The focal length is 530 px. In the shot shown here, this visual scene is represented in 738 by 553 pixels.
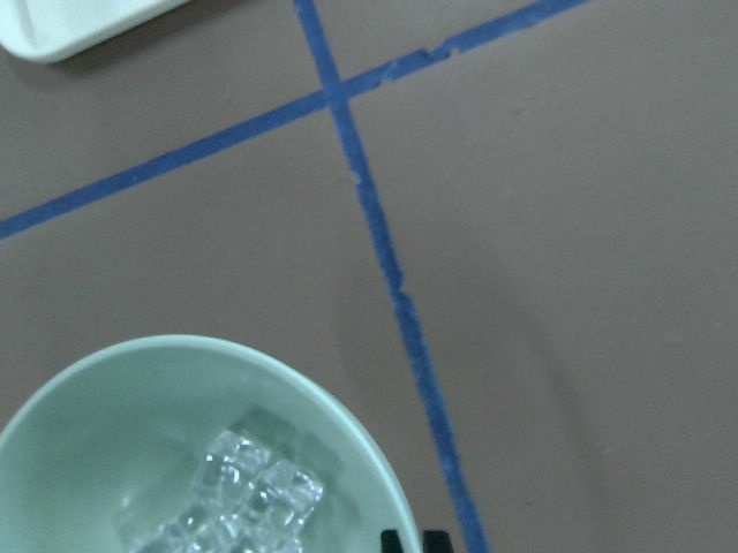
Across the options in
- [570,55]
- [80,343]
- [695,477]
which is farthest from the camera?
[80,343]

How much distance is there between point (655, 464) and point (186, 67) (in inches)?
11.78

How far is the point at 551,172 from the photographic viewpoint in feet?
0.81

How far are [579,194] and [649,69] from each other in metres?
0.07

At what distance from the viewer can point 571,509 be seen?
0.23 metres

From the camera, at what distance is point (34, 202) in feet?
0.96

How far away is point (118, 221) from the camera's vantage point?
28.3cm

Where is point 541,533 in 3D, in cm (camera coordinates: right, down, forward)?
(7.6, 11.5, 23.5)

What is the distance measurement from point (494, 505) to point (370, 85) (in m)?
0.21

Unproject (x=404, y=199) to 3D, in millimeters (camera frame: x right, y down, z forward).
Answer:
(16, -36, 259)

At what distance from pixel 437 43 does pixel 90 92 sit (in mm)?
190

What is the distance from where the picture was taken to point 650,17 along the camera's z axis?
9.73 inches

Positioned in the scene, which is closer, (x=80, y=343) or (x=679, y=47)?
(x=679, y=47)

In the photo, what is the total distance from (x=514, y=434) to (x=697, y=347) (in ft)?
0.29

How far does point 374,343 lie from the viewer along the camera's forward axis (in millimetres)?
255

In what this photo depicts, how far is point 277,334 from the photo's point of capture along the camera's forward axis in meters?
0.26

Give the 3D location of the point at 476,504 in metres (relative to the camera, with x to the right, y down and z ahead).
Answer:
(0.048, 0.104, 0.241)

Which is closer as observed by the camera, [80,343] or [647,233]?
[647,233]

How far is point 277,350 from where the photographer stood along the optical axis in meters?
0.26

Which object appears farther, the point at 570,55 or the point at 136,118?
the point at 136,118

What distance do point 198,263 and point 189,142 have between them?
6.5 cm

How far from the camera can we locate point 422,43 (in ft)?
0.87

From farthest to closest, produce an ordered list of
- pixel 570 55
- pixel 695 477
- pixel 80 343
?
pixel 80 343
pixel 570 55
pixel 695 477
